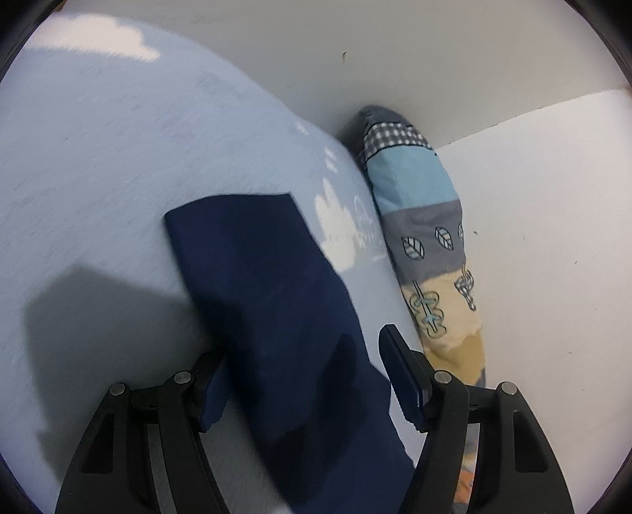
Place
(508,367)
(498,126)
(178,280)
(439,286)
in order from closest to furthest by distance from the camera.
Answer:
(178,280), (439,286), (498,126), (508,367)

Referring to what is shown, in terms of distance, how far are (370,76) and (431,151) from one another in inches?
7.79

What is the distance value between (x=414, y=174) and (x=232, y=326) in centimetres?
44.0

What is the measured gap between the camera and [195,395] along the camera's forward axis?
0.060 m

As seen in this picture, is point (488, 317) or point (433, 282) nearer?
point (433, 282)

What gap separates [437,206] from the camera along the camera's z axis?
0.412 m

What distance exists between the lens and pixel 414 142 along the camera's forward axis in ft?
1.362

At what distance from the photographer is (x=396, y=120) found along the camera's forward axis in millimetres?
417

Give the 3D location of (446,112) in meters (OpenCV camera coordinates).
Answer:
(0.384, -0.441, 0.524)

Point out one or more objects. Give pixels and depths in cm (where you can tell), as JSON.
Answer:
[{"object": "light blue sheet", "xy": [98, 157]}, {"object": "white wall", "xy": [520, 231], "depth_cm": 71.1}]

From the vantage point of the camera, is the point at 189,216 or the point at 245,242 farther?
the point at 245,242

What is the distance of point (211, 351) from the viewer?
0.084 meters

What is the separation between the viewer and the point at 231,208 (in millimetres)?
117

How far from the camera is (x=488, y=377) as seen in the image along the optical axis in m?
0.825

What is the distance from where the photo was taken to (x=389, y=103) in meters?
0.424

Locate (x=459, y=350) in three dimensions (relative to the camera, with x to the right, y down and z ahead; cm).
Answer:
(30.3, 17.7, 41.9)

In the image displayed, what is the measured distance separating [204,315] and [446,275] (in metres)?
0.437

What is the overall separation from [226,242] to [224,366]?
0.056m
